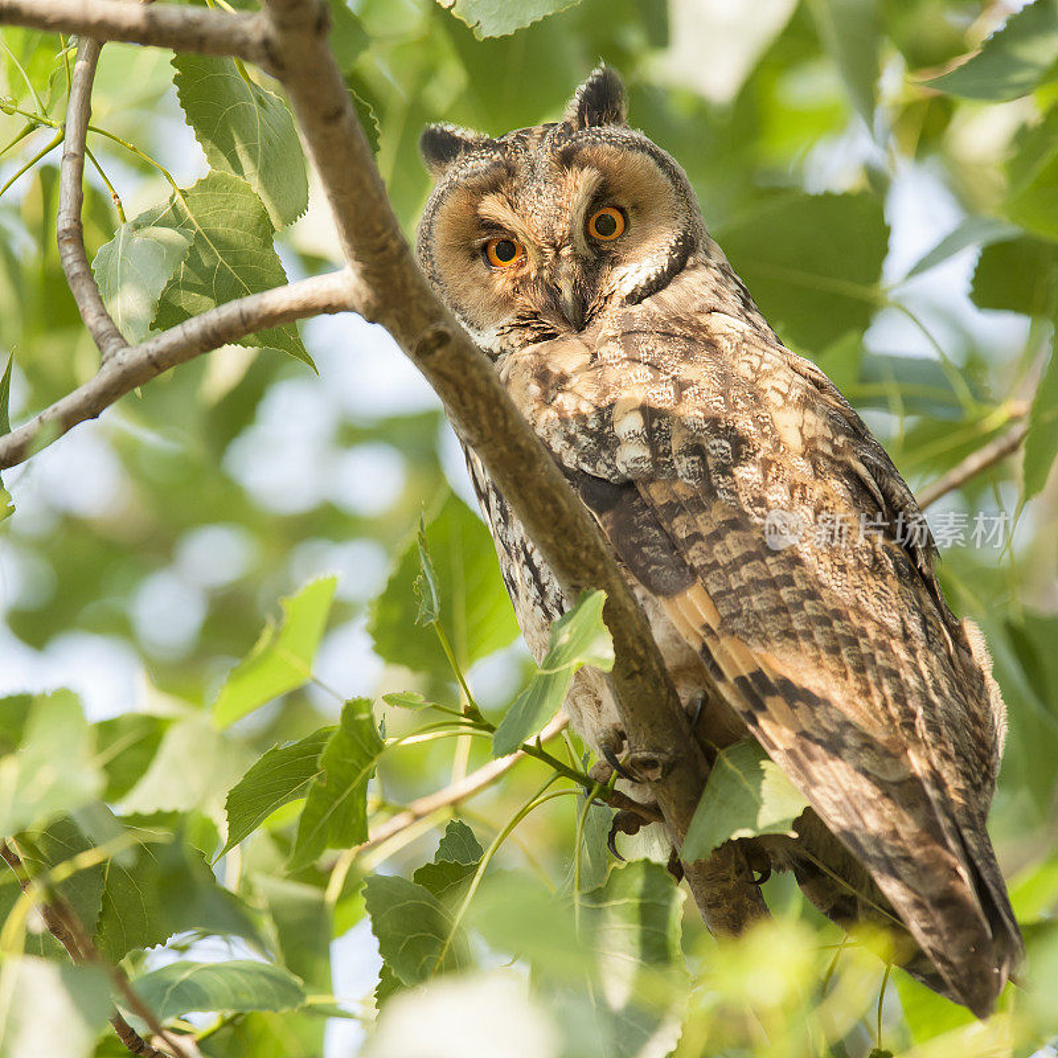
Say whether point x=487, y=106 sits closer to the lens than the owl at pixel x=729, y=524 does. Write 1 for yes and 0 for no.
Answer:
0
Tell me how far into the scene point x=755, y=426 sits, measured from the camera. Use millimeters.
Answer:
Roughly 596 millimeters from the viewpoint.
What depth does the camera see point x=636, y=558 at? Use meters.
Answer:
It's about 0.569 meters away.
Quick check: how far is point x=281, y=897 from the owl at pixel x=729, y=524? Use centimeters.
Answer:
The distance is about 19.4 centimeters.
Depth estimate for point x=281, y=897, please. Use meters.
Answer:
Depth: 0.597 meters.
